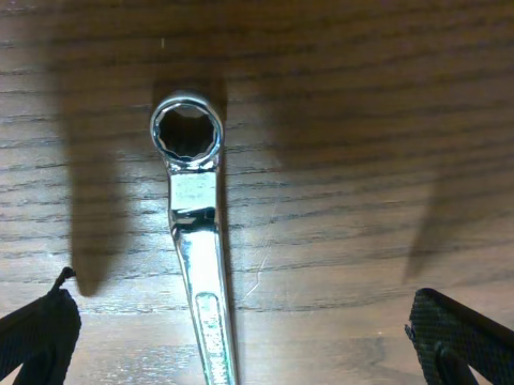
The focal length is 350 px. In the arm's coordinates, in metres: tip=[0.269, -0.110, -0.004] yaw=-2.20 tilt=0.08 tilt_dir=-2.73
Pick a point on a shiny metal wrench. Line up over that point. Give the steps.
Shiny metal wrench: pixel (185, 127)
Spot straight below the gripper: (238, 291)
Offset right in the picture ≈ -0.012 m
Offset up in the picture ≈ 0.052 m
Picture right, in the arm's axes = (cos(yaw), sin(yaw)) = (cos(-2.20), sin(-2.20)) = (-0.589, -0.808)
Picture up, in the arm's axes = (-sin(yaw), cos(yaw)) = (0.808, -0.589)
Move = offset right × picture right + offset up × picture up = -0.012 × (-0.589, -0.808) + 0.052 × (0.808, -0.589) = (0.049, -0.021) m
Target = tip + move = (0.269, -0.110) + (0.049, -0.021) = (0.318, -0.131) m
Length of the move = √(0.049² + (-0.021)²) = 0.053 m
Lined up already (within 0.02 m)? 0.053 ≥ 0.02, so no
